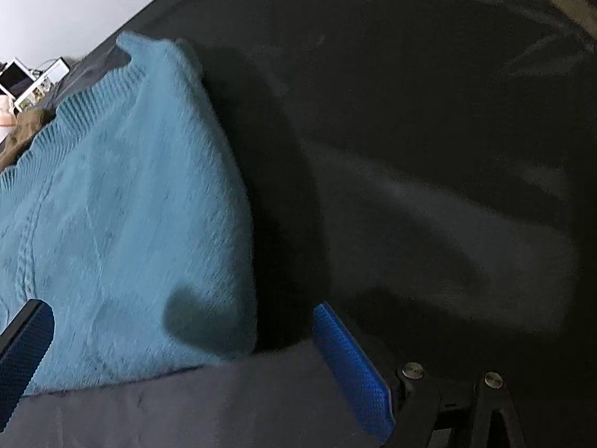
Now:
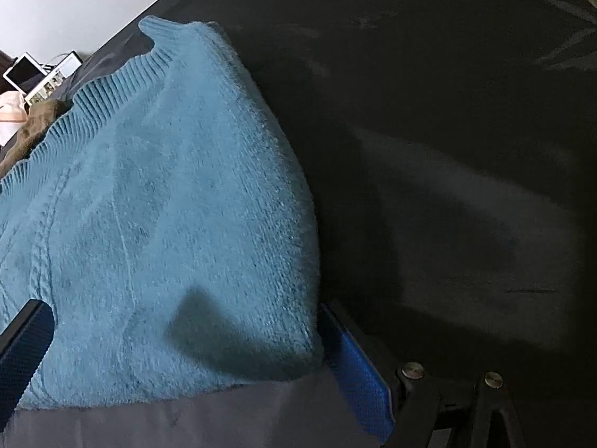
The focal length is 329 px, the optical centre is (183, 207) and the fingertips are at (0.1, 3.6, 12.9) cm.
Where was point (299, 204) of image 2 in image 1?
[234, 213]
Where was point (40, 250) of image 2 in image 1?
[25, 252]
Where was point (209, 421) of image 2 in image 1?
[167, 401]
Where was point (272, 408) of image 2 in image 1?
[221, 391]
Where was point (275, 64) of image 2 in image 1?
[238, 81]
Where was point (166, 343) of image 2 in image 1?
[127, 330]
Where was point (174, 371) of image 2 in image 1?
[133, 354]
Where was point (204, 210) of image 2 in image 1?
[159, 217]
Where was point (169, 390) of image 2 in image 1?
[130, 371]
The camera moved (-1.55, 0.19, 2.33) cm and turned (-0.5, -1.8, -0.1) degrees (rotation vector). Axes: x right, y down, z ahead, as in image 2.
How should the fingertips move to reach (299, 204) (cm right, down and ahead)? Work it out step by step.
Same point in image 1: (234, 213)
Lens distortion: too large to triangulate
Estimated depth: about 11.5 cm
Right of the camera = (x - centre x) * depth / focal length = (299 - 183) * 11.5 / 329 = 4.1 cm
Down from the camera = (y - centre y) * depth / focal length = (204 - 207) * 11.5 / 329 = -0.1 cm
From the fingertips = (right, down, depth) - fingertips = (4.1, -0.1, 11.5) - (0.1, 3.6, 12.9) = (4.0, -3.7, -1.4) cm
Between the fingers? no
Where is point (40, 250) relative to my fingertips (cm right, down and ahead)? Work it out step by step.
Same point in image 1: (25, 252)
Lens distortion: too large to triangulate
Estimated depth: about 24.4 cm
Right of the camera: about -11.5 cm
Down from the camera: about 3.5 cm
From the fingertips = (right, down, depth) - fingertips = (-11.5, 3.5, 24.4) - (0.1, 3.6, 12.9) = (-11.6, -0.1, 11.5) cm
Between the fingers? no
